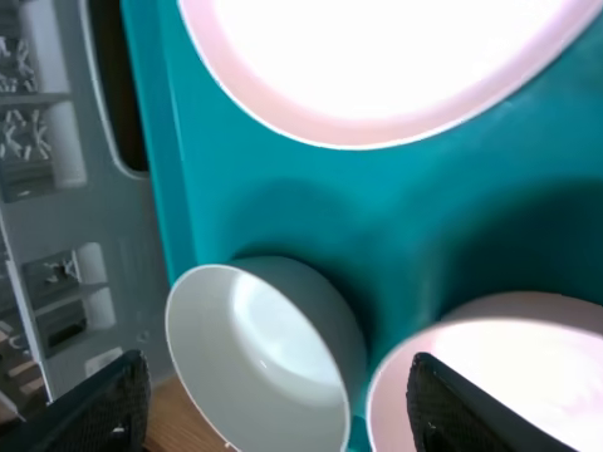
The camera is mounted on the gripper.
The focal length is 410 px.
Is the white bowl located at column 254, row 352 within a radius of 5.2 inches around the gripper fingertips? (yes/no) no
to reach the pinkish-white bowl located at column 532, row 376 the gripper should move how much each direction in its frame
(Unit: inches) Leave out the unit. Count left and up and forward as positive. [-4.1, -2.2, 2.2]
